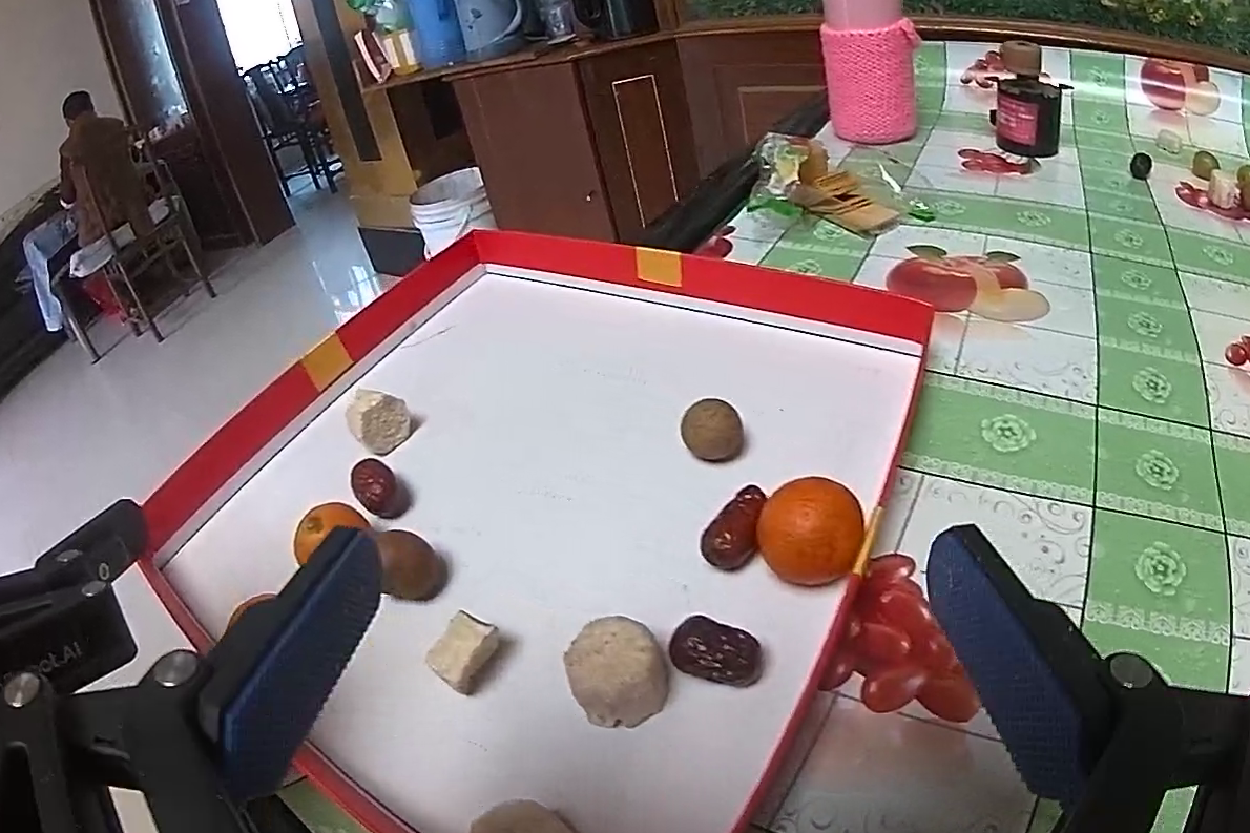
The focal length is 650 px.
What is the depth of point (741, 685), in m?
0.17
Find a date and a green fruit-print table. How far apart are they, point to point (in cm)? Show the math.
Date: at (733, 527), depth ~ 19.5 cm
Green fruit-print table: at (1185, 453), depth ~ 19.3 cm
Gap in the image plane ~ 19.0 cm
Depth gap = 19.5 - 19.3 = 0.2 cm
Straight-line distance = sqrt(gap in the image plane**2 + depth gap**2) = sqrt(19.0**2 + 0.2**2) = 19.0 cm
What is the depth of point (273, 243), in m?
3.12
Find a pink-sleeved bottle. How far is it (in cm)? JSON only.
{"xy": [867, 75], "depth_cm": 46.8}
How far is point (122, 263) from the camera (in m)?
2.24
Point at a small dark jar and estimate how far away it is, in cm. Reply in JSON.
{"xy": [1026, 106], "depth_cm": 42.2}
